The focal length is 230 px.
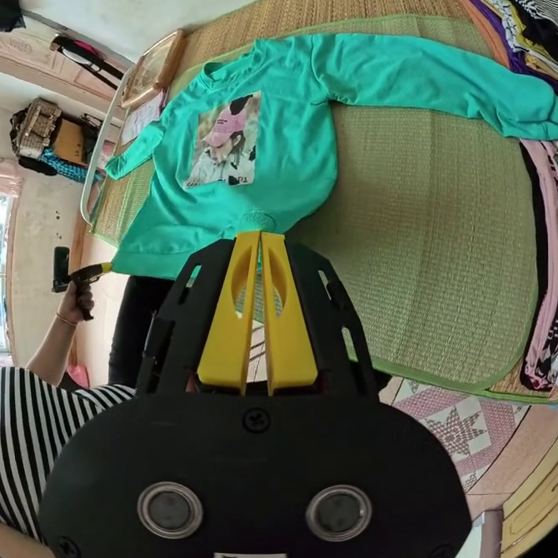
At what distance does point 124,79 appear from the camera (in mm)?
827

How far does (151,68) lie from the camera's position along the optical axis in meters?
0.76

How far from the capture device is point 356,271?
0.42 m

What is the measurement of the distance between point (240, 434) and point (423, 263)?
404 millimetres

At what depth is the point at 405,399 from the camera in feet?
3.03

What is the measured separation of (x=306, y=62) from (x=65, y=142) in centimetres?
291.4

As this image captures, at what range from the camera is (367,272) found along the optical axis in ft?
1.33

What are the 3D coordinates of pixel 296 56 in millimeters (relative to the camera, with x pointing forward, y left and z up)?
(445, -61, 588)

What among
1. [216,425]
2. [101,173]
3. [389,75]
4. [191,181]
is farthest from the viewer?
[101,173]

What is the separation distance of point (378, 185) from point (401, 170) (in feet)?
0.17

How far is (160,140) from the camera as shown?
0.69 metres

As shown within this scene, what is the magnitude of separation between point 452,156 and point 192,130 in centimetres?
73.8

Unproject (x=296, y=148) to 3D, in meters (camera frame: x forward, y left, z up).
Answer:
(0.464, -0.042, 0.284)

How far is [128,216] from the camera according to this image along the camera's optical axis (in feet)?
2.69

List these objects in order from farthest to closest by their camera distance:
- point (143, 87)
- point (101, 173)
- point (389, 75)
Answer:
point (101, 173)
point (143, 87)
point (389, 75)

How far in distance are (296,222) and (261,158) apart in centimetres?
19.3

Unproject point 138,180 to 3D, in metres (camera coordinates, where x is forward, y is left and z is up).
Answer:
(0.805, 0.585, 0.395)

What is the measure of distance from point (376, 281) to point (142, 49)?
1.67m

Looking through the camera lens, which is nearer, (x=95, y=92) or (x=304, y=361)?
(x=304, y=361)

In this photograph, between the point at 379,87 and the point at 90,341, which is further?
the point at 90,341

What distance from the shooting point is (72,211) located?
2546 mm

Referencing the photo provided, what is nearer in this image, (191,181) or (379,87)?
(379,87)

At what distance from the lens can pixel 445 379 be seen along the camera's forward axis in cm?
33.4
